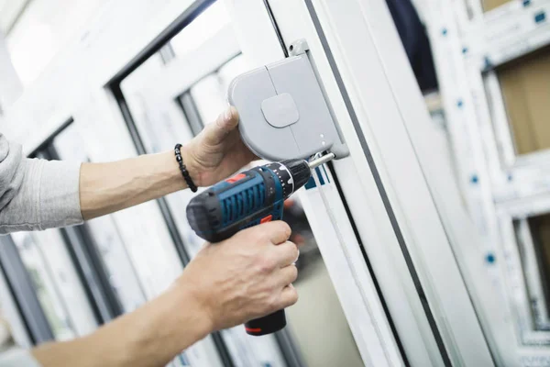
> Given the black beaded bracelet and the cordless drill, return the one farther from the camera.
the black beaded bracelet
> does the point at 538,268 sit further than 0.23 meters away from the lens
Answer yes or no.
yes
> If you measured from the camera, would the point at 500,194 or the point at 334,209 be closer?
the point at 334,209
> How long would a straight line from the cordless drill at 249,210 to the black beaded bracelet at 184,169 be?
0.181 meters
